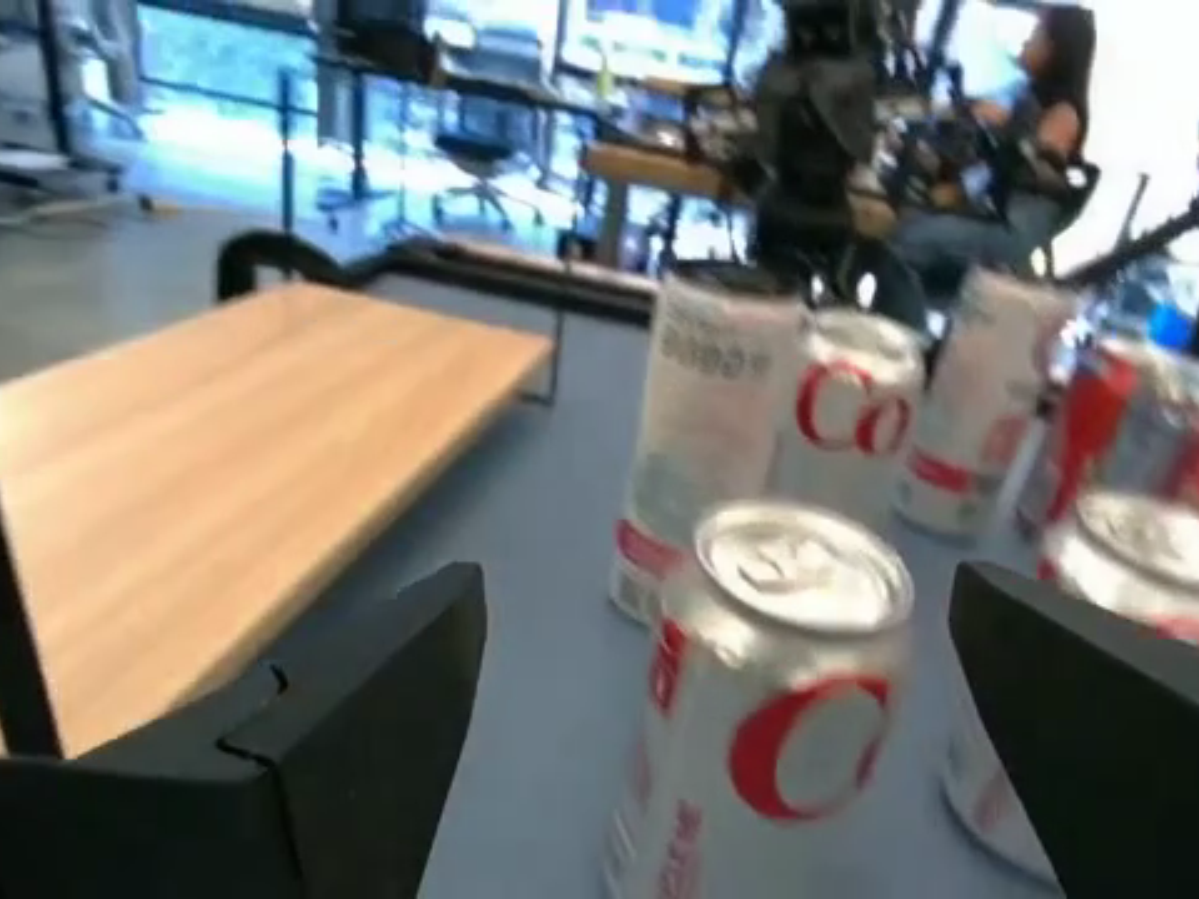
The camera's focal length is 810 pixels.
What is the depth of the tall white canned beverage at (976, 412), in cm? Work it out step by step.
Actual size ≈ 15.2 cm
Opposite edges: (933, 531), (1025, 282)
Apparent size = √((1025 - 933)² + (531 - 282)²) = 265 px
Distance = focal length × actual size / apparent size = 810 × 15.2 / 265 = 46.5 cm
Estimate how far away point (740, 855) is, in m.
0.199
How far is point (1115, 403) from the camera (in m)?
0.454
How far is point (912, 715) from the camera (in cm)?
33.2
